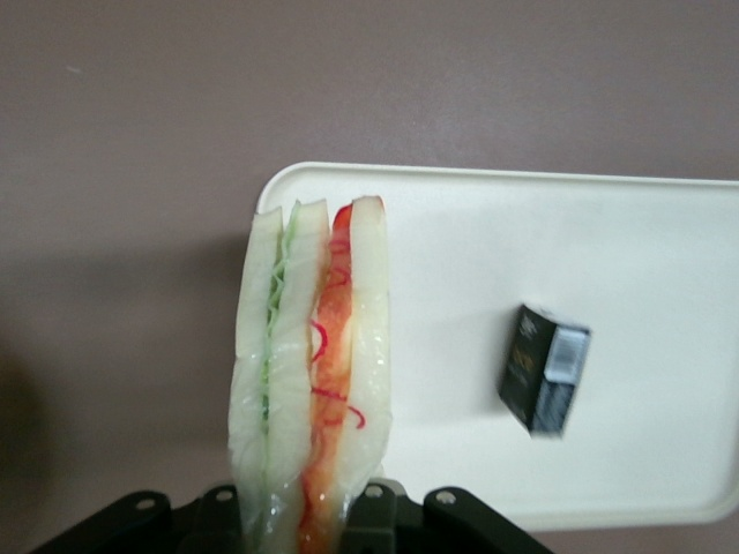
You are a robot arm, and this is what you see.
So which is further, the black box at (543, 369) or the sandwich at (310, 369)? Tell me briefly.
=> The black box, by depth.
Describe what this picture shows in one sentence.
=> A black gripper is at a wrapped sandwich with green and red fillings, next to a small black box on a white tray.
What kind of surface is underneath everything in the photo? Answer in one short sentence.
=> It is a plain, smooth, greyish-brown surface.
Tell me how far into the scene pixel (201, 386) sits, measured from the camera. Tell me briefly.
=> Roughly 309 millimeters.
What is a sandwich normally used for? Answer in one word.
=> Eating
